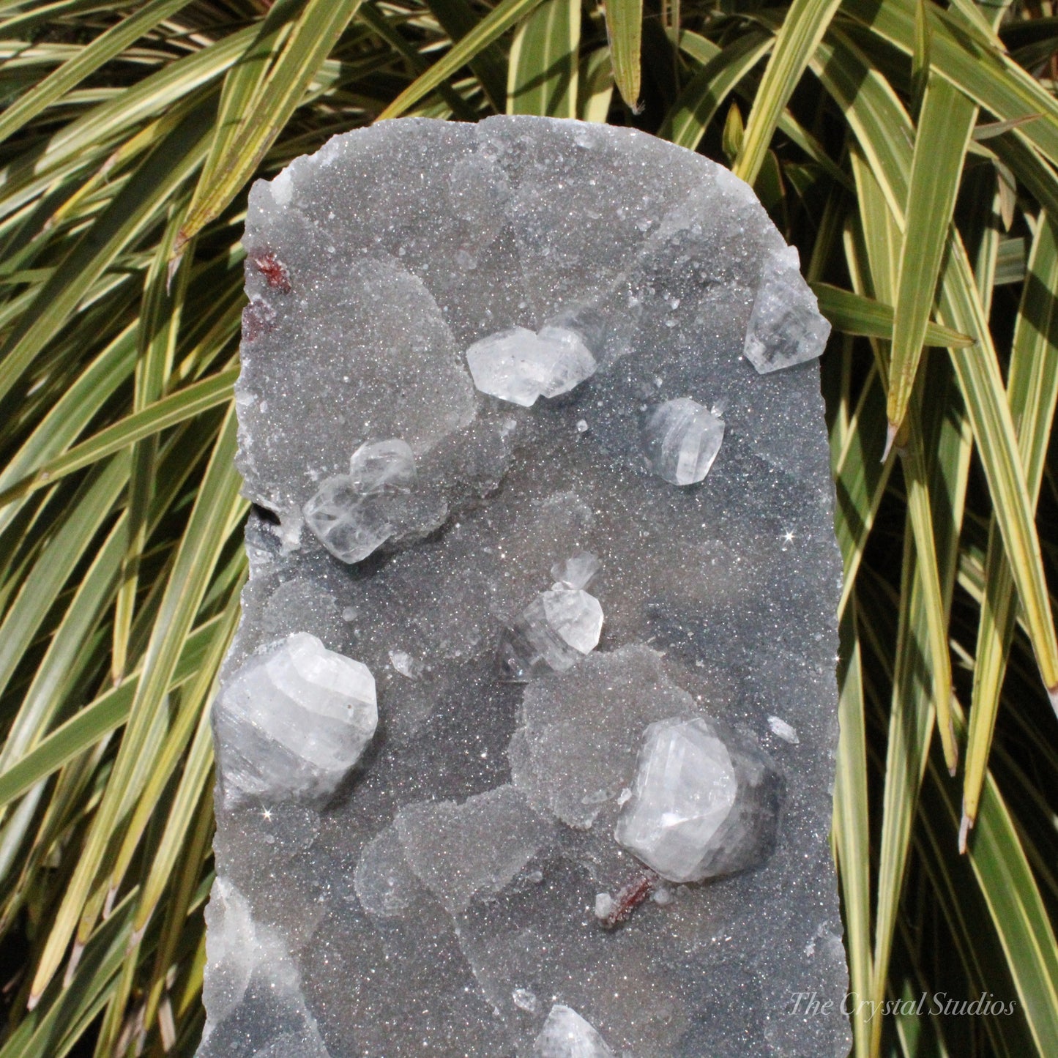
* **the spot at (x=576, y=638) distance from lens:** 11 in
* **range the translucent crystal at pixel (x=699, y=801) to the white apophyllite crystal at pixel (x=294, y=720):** 3 in
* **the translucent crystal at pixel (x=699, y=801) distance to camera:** 10 in
